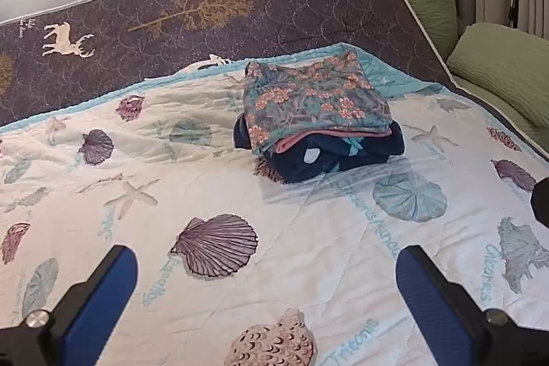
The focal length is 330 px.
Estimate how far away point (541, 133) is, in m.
0.766
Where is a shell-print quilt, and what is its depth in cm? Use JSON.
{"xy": [266, 321], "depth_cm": 29.1}
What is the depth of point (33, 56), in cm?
94.8
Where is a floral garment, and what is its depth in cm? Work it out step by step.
Pixel: (325, 95)
Edges: (244, 109), (373, 88)
Size in pixels = √((373 - 244)² + (109 - 88)²) = 131 px
Actual size ≈ 20.7 cm
Distance = focal length × actual size / size in pixels = 330 × 20.7 / 131 = 52.1 cm
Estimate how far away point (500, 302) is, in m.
0.252
